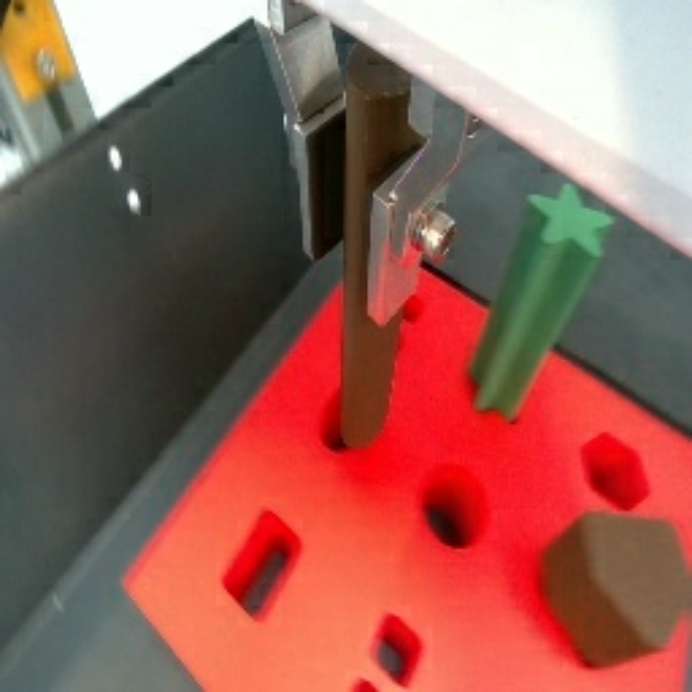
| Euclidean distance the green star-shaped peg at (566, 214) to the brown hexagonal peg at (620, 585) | 11.2 centimetres |
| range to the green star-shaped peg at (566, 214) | 17.9 centimetres |
